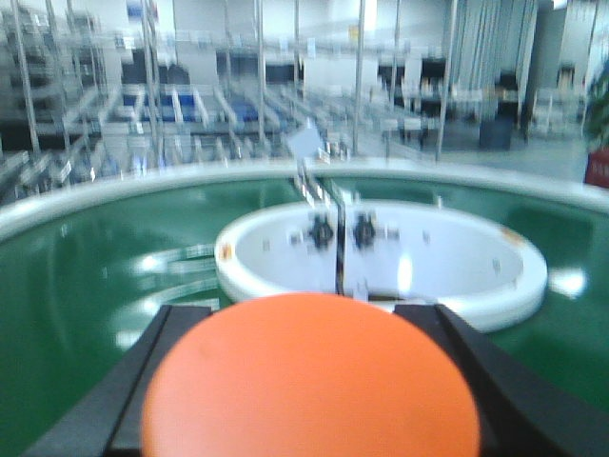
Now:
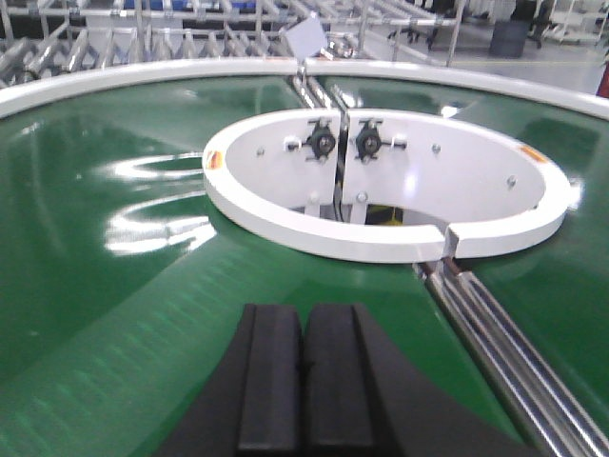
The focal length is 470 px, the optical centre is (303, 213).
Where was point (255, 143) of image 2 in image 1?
[261, 237]
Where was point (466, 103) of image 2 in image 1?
[452, 196]
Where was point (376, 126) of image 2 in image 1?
[370, 220]
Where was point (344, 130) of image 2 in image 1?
[342, 224]
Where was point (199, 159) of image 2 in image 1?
[211, 253]
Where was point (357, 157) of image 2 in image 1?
[354, 245]
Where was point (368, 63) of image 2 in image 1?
[363, 165]
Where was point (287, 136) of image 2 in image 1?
[290, 229]
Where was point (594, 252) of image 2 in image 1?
[572, 325]
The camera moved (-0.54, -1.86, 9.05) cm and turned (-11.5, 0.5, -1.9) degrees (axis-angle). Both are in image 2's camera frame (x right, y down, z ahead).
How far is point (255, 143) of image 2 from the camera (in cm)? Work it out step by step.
Same point in image 1: (261, 237)
Lens distortion: small
Corrected for the turn = (261, 237) rotated by (11.5, -0.5, 1.9) degrees = (257, 141)
Disparity in x = 257 - 255 = 2 px, too small to triangulate
Depth by eye ≈ 96.6 cm
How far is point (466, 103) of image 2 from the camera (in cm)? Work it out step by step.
Same point in image 1: (452, 196)
Lens distortion: small
Corrected for the turn = (452, 196) rotated by (11.5, -0.5, 1.9) degrees = (454, 105)
Disparity in x = 454 - 466 = -12 px
Pixels from centre = 454 - 303 = 151 px
Depth = (focal length × move right - pixels from centre × move ahead) / disparity = (470 × (-0.54) - 151 × 9.05) / (-12) = (-253.8 - 1366.55) / (-12) = -1620.35 / (-12) = 135.0 cm
